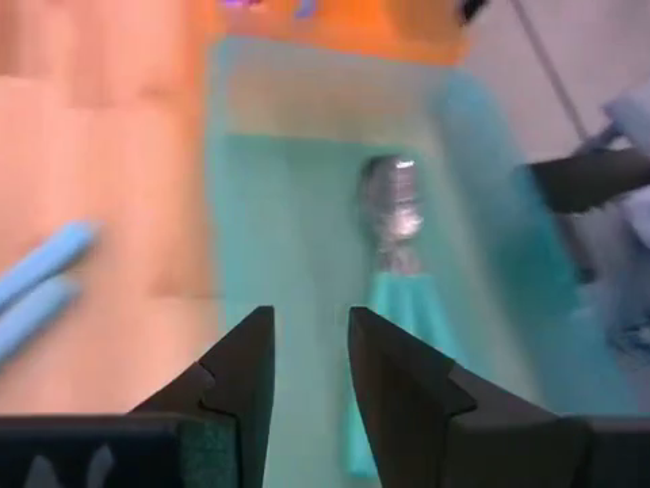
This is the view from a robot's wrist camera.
How far left or right should I steer the arm to line up with the pale blue handle at (x=33, y=312)?
About 11.9 cm left.
The pale blue handle at (x=33, y=312): still ahead of the fingertips after they advance 5 cm in the direction they face? Yes or no?
yes
